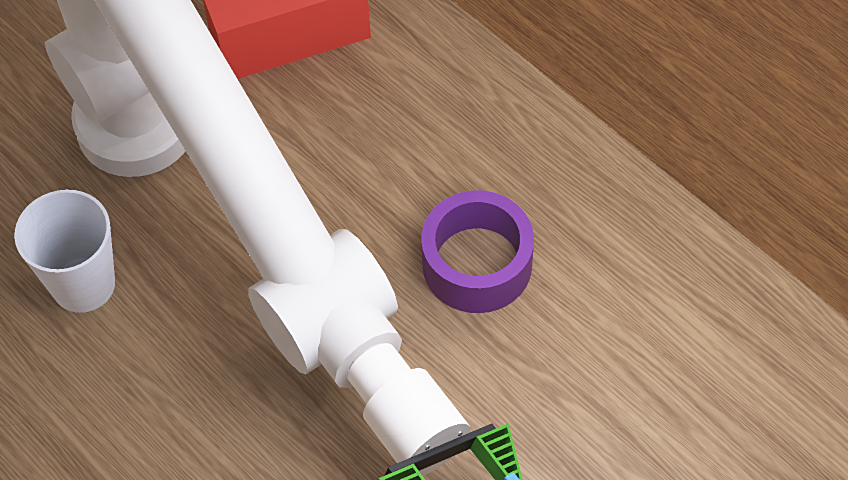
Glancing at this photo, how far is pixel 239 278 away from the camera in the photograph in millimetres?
1629

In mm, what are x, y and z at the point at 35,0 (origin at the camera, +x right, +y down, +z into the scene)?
(-390, -241, 1790)

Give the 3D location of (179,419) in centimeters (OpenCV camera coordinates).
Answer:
(-21.4, 15.7, 156.1)

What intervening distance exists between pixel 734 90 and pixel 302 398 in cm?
147.1

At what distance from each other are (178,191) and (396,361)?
336 millimetres

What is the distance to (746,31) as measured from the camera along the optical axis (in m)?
2.912

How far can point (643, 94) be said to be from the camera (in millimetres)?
2855

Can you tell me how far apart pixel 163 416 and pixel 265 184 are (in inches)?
9.93

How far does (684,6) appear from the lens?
2939mm

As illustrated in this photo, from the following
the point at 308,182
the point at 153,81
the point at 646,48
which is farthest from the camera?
the point at 646,48

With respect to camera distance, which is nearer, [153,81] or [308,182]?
[153,81]

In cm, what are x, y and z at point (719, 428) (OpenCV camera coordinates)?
(25.7, 16.4, 154.7)

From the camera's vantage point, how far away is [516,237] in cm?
161.5

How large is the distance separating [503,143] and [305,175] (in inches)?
7.50

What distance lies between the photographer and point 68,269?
1524mm

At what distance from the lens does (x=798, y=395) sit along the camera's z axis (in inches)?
61.47

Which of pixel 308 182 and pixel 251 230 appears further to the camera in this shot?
pixel 308 182

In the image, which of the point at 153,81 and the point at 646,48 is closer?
the point at 153,81

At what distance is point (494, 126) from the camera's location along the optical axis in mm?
1706

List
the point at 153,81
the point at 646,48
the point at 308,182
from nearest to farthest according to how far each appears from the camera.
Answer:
1. the point at 153,81
2. the point at 308,182
3. the point at 646,48

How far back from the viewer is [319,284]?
1.470 metres

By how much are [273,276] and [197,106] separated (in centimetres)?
15.7

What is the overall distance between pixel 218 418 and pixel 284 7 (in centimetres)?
39.7
